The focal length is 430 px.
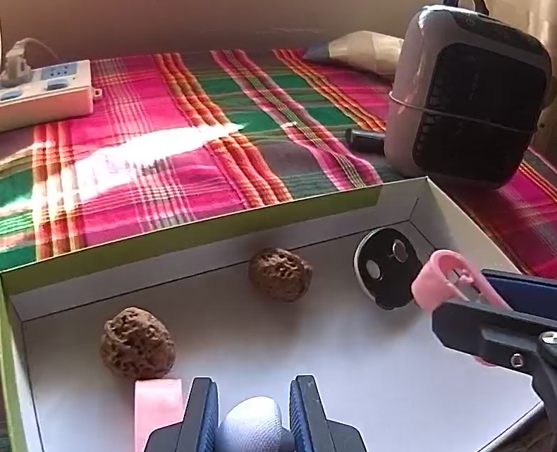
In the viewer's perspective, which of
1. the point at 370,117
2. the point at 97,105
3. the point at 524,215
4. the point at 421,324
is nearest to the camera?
the point at 421,324

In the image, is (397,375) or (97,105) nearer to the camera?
(397,375)

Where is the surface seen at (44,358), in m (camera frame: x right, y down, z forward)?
(-0.104, 0.056, 0.165)

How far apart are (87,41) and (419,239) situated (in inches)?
17.51

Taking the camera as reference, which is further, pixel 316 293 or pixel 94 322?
pixel 316 293

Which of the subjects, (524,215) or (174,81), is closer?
(524,215)

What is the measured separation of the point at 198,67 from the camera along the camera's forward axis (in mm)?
438

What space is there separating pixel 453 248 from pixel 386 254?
0.185 ft

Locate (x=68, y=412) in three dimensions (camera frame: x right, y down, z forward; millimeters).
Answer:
(-85, 74, 150)

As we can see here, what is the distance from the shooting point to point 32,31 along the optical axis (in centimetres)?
42.6

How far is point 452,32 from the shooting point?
0.244 meters

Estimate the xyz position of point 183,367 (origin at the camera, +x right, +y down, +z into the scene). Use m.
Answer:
(-0.040, 0.060, 0.175)

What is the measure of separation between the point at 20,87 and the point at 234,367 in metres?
0.306

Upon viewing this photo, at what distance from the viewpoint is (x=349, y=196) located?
0.765 ft

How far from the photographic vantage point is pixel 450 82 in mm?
261

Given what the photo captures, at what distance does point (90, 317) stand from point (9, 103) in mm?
226

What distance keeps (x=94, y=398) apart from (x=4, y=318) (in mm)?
50

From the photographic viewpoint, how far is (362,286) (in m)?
0.208

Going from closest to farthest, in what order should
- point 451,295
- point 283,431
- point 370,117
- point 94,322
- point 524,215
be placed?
point 283,431, point 451,295, point 94,322, point 524,215, point 370,117

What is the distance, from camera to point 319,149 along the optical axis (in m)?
0.328

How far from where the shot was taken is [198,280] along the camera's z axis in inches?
8.35

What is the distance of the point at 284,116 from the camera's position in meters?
0.371

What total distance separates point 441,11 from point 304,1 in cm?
33.5
